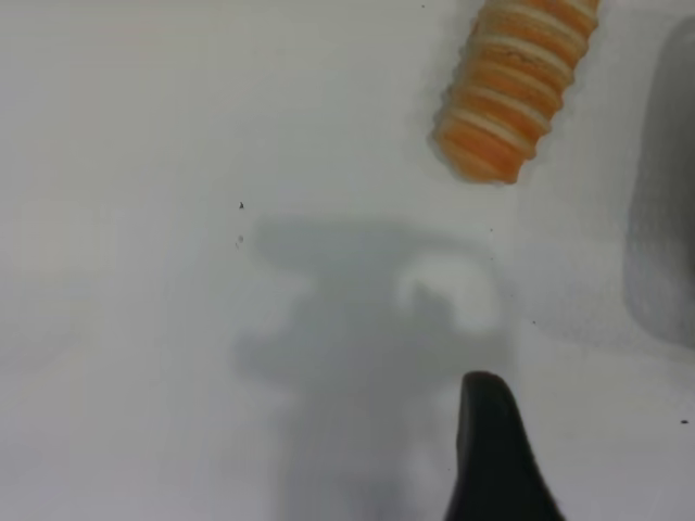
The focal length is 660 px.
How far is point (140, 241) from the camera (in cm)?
41.1
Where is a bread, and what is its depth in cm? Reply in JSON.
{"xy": [527, 43], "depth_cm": 36.1}
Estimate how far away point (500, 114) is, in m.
0.36
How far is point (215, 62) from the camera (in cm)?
40.9
